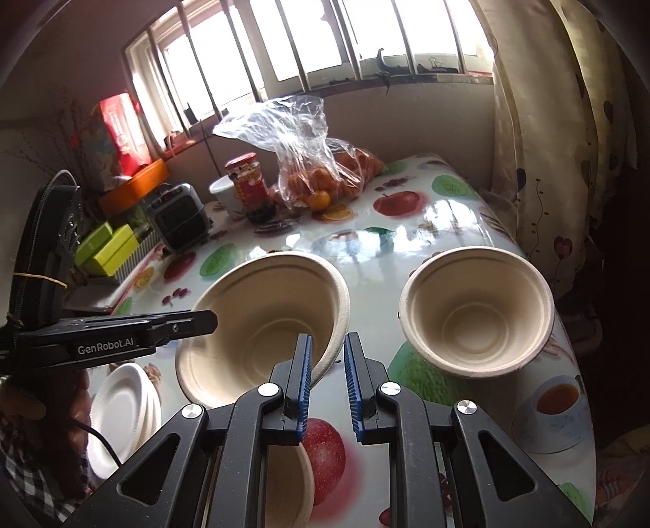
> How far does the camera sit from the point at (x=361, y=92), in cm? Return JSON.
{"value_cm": 49.2}
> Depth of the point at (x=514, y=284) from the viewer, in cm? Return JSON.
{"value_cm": 17.6}
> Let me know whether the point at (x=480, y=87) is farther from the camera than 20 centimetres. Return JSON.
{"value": true}
